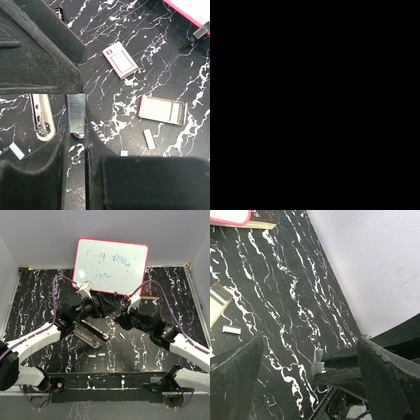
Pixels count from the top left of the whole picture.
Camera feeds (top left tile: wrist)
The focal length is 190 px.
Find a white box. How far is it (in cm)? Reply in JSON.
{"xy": [121, 60], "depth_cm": 36.0}
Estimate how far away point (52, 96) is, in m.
0.379
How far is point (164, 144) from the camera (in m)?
0.314
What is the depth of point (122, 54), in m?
0.363
